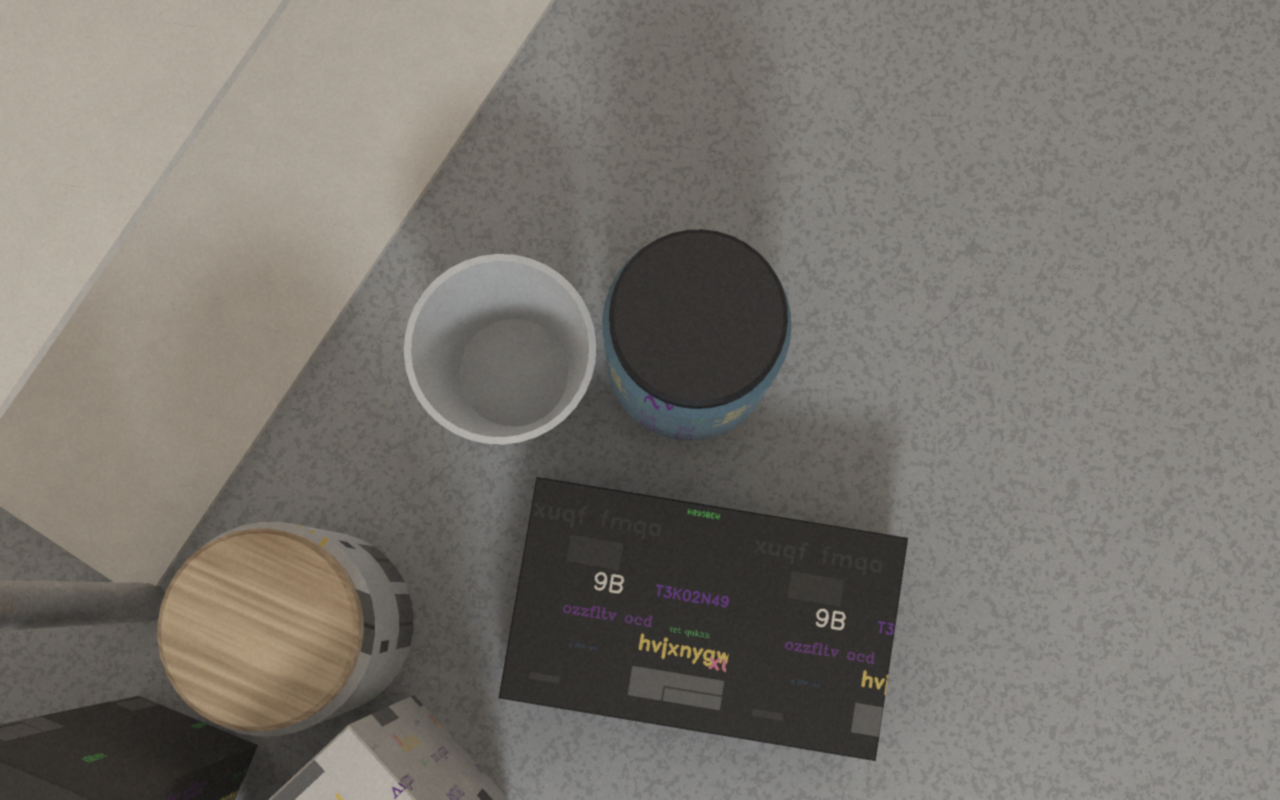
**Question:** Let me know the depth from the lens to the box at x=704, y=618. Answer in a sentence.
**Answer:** Measured from the camera, the box at x=704, y=618 is 28.1 inches away.

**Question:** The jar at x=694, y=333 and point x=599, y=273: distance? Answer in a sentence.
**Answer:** The real-world distance between the jar at x=694, y=333 and point x=599, y=273 is approximately 5.6 inches.

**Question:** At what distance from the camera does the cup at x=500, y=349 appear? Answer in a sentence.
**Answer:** The image puts the cup at x=500, y=349 at a depth of 30.7 inches.

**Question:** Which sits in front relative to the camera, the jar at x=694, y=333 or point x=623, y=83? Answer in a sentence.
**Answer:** Of the jar at x=694, y=333 and point x=623, y=83, nearest the camera position is the jar at x=694, y=333.

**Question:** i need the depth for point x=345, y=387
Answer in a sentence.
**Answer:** From the lens, point x=345, y=387 is about 30.7 inches away.

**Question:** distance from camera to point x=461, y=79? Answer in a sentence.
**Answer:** Point x=461, y=79 appears at a camera distance of 31.2 inches.

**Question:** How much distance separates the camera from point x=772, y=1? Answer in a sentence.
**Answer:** Measured from the camera, point x=772, y=1 is 31.6 inches away.

